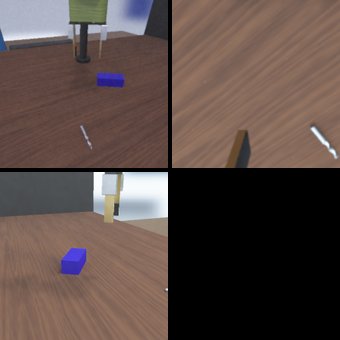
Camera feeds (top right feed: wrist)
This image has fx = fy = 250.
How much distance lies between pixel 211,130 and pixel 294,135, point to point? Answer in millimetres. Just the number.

115

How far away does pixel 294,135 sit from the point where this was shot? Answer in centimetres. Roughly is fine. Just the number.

35

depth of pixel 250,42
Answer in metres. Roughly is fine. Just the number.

0.29

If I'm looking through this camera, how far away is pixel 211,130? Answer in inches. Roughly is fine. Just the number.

15

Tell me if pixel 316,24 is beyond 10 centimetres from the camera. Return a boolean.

True

